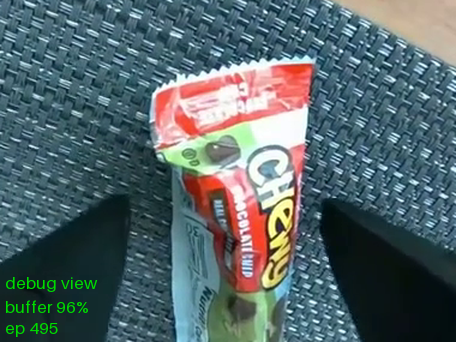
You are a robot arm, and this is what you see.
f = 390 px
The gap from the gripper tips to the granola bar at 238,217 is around 3.1 centimetres.
